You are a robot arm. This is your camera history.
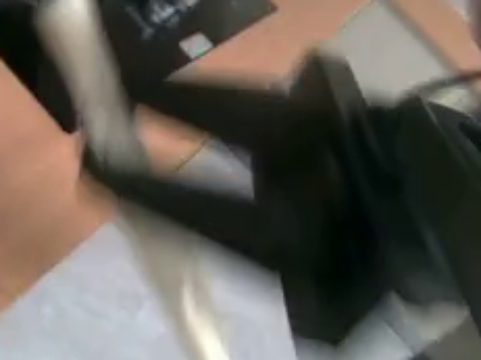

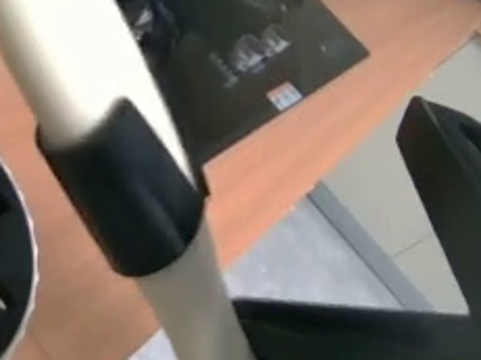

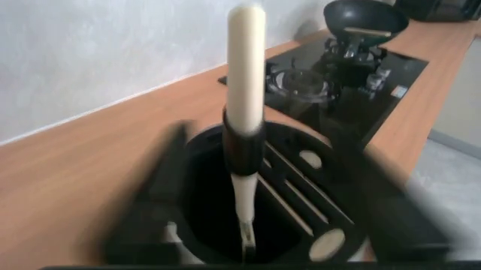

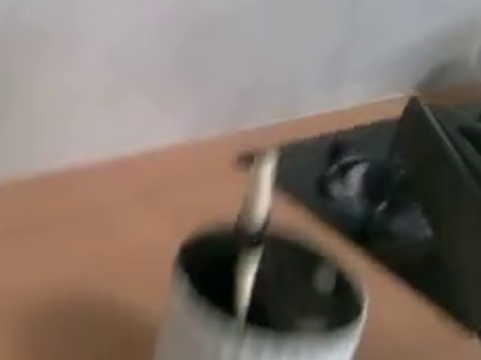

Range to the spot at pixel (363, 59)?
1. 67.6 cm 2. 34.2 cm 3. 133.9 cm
3
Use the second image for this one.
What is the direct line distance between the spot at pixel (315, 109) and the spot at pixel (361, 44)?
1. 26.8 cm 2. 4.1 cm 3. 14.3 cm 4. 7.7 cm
1
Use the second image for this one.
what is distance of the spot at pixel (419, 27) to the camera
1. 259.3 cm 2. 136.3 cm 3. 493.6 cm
2
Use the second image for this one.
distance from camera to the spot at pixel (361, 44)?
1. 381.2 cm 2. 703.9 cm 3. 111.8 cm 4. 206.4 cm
3
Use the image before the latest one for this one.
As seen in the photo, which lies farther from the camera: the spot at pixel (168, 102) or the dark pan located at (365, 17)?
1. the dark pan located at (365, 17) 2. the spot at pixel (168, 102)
1
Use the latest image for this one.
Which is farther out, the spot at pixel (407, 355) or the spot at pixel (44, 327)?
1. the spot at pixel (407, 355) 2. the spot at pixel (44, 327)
1
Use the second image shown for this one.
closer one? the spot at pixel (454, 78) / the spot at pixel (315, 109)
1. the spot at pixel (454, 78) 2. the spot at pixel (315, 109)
2
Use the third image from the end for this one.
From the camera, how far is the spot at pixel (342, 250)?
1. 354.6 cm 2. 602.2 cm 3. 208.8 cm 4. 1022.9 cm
3
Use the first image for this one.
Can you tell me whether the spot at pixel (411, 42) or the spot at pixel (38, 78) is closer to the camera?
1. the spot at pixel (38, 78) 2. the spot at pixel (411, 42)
1
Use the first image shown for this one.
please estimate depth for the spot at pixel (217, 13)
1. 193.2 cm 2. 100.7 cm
2
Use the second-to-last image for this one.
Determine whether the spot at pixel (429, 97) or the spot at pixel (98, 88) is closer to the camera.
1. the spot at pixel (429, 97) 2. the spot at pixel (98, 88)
2
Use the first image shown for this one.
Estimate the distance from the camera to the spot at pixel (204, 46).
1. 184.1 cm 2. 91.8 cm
2
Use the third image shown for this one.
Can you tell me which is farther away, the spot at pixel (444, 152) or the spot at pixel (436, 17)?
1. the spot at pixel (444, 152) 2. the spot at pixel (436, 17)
1
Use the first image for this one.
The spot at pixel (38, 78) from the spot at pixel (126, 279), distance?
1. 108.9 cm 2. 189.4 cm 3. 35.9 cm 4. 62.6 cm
1
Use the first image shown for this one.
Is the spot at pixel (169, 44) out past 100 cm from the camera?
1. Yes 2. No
2
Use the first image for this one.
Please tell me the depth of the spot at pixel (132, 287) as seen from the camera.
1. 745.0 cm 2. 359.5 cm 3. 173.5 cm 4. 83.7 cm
3
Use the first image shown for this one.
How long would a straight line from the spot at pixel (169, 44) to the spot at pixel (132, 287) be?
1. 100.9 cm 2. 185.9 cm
1
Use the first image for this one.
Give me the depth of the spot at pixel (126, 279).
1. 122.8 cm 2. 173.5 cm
2
